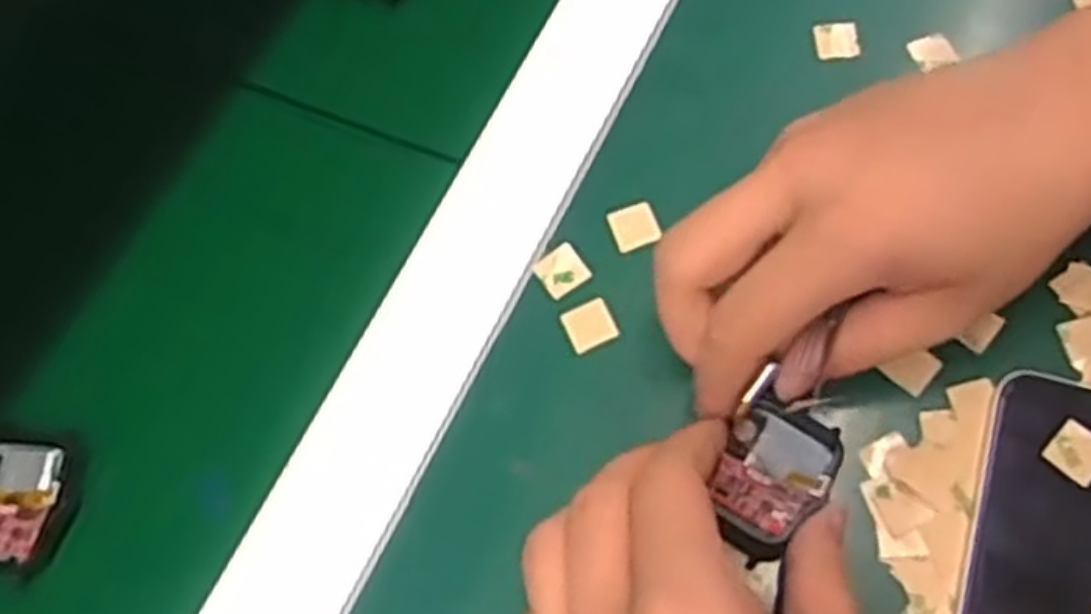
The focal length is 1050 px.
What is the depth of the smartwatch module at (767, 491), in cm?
32.2
